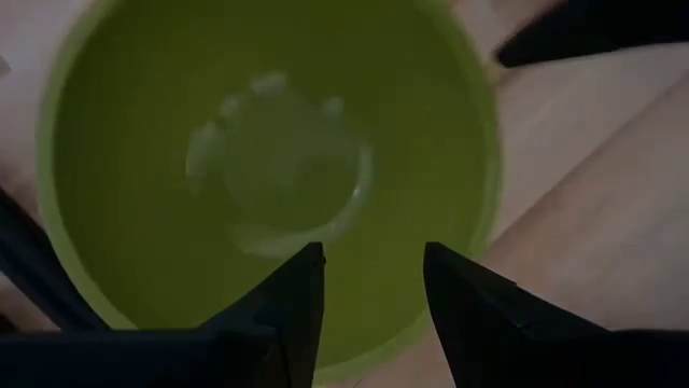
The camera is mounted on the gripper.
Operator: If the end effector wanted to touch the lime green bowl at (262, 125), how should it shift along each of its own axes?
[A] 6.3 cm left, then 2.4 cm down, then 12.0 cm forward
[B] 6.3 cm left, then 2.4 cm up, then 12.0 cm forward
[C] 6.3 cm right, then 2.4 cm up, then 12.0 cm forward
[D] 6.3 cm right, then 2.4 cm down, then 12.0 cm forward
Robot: [B] 6.3 cm left, then 2.4 cm up, then 12.0 cm forward
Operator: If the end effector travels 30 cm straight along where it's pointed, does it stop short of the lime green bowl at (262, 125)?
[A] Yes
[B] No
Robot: [B] No
